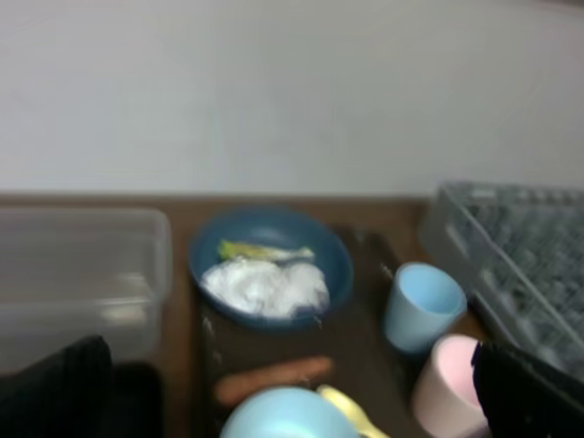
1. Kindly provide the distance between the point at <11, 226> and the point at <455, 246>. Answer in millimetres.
556
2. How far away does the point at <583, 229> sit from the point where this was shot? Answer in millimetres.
713
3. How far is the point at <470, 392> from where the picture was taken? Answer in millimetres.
363
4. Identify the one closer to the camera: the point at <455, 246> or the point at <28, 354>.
point at <28, 354>
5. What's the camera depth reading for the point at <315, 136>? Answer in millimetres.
637
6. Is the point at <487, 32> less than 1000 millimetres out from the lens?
yes
